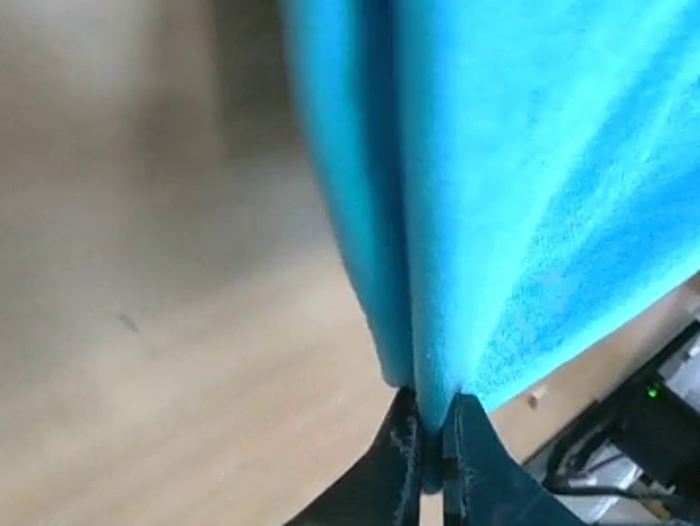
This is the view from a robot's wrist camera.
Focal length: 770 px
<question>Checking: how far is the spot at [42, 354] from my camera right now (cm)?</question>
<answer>about 14 centimeters</answer>
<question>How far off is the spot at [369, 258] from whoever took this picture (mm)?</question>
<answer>about 135 millimeters</answer>
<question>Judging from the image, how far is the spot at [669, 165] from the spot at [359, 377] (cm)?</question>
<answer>about 11 centimeters</answer>
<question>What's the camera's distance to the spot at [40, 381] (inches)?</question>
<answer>about 6 inches</answer>
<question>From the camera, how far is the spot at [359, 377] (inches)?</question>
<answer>about 9 inches</answer>
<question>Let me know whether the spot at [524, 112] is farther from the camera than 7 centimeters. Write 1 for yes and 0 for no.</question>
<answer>1</answer>
